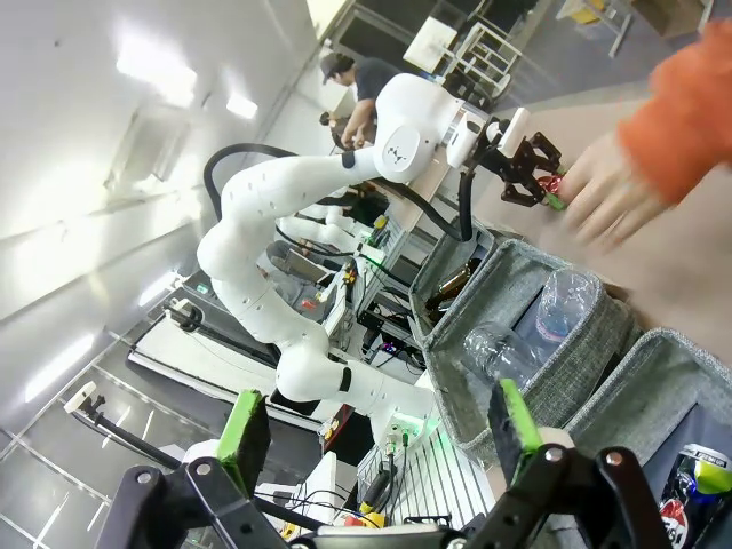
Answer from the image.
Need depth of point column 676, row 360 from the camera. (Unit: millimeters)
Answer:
278mm, roughly.
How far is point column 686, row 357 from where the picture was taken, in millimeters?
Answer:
Looks like 268mm.
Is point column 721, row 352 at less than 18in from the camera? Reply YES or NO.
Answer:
YES
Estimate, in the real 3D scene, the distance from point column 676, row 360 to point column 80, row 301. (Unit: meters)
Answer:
I get 3.721m.
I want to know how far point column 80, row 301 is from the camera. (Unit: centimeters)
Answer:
That's 288.3cm.
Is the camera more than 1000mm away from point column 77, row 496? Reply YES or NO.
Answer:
YES
